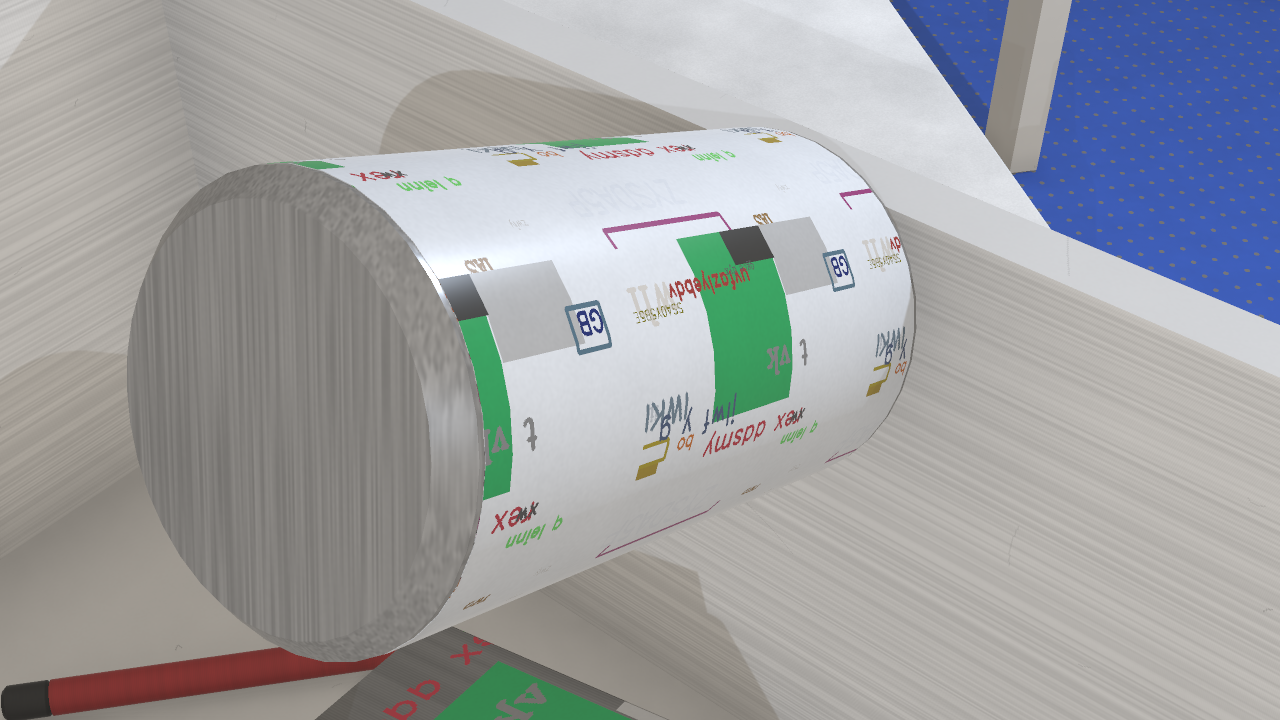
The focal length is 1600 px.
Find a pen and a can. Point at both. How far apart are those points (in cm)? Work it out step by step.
Pen: at (168, 682), depth: about 40.0 cm
Can: at (500, 366), depth: about 19.3 cm
Gap across the image: about 12.9 cm
Depth gap = 40.0 - 19.3 = 20.7 cm
Total distance = sqrt(gap across the image^2 + depth gap^2) = sqrt(12.9^2 + 20.7^2) = 24.4 cm
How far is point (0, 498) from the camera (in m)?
0.432
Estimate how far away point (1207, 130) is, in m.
2.205
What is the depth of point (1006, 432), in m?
0.294
